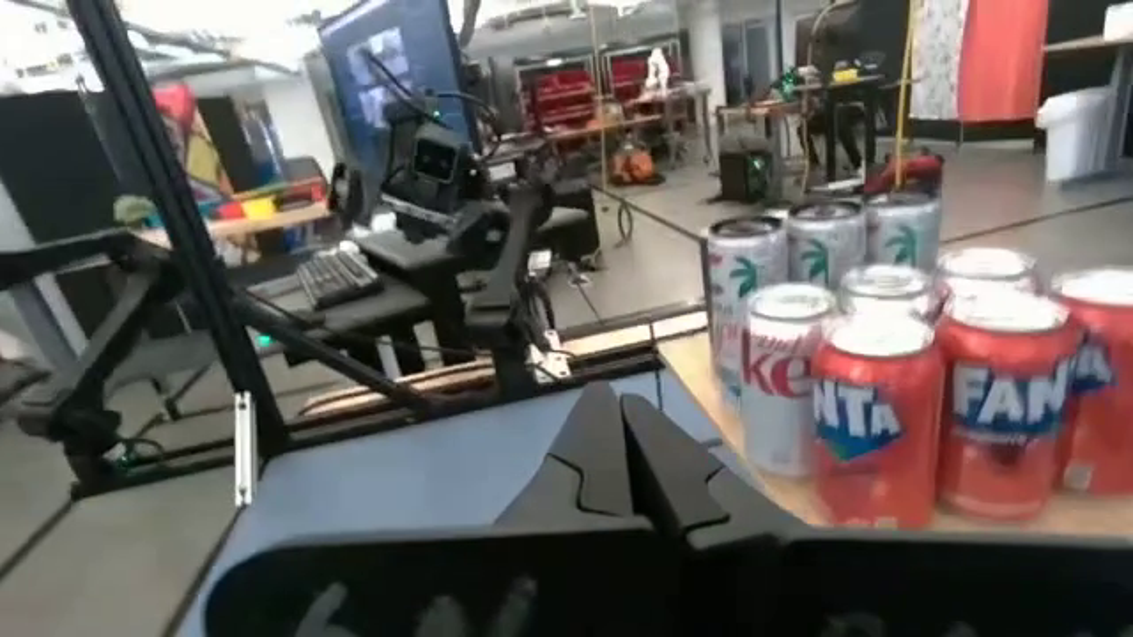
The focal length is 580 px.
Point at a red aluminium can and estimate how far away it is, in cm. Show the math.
Location: (1091, 291)
Endpoints: (1092, 269), (1092, 492)
Size in the image = 492 - 269 = 223 px
Real size ≈ 12.6 cm
Depth = focal length * real size / size in the image = 580 * 12.6 / 223 = 32.8 cm
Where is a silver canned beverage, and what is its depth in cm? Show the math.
Location: (792, 306)
Endpoints: (766, 470), (797, 283)
Size in the image = sqrt((797 - 766)^2 + (470 - 283)^2) = 190 px
Real size ≈ 13.0 cm
Depth = focal length * real size / size in the image = 580 * 13.0 / 190 = 39.7 cm
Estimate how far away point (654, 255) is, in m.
3.583
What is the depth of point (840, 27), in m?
3.947
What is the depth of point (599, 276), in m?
3.383
